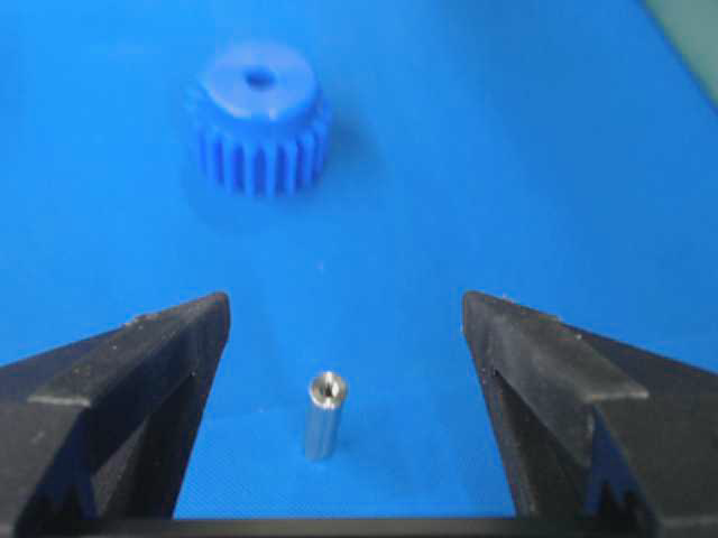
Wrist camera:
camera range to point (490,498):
26.8 centimetres
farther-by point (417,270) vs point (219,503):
6.1 centimetres
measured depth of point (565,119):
38.3 centimetres
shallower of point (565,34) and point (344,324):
point (344,324)
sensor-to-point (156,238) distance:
31.8 centimetres
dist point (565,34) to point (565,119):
7.2 centimetres
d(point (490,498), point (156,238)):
17.5 centimetres
